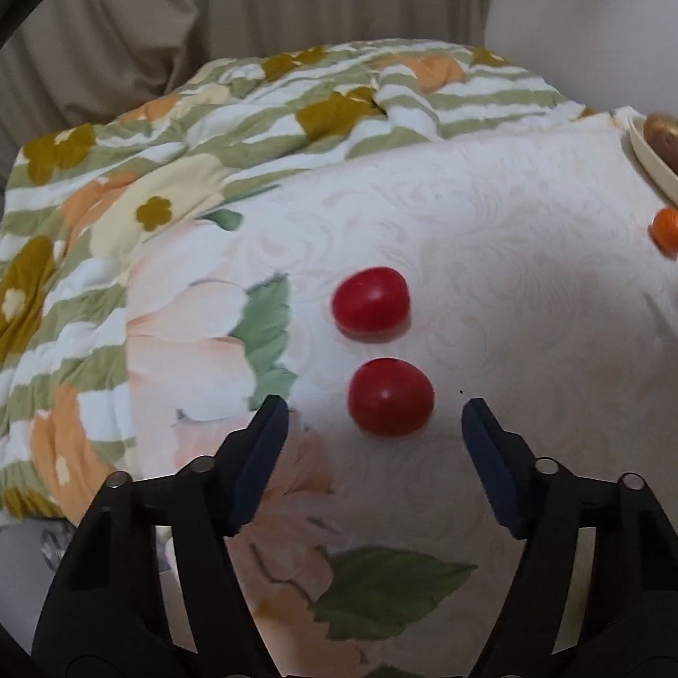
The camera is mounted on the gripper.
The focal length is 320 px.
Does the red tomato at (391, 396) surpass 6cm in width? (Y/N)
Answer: N
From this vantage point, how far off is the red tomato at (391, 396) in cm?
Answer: 11.3cm
